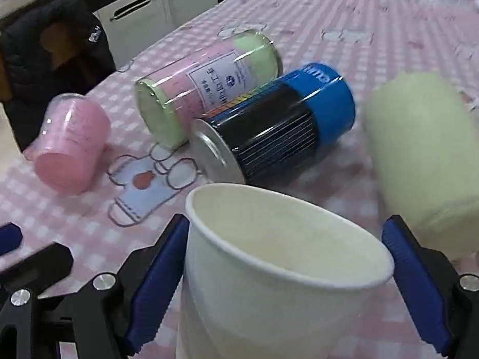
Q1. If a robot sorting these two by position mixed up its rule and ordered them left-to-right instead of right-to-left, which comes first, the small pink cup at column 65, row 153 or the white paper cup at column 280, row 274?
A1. the small pink cup

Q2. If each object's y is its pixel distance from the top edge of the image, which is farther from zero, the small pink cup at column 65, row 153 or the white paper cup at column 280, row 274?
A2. the white paper cup

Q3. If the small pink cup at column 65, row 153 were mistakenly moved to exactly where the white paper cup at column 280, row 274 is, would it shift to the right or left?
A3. right

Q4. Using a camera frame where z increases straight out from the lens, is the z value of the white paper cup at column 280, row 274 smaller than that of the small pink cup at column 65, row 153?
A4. yes

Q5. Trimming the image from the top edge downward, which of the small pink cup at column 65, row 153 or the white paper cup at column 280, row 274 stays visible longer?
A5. the white paper cup

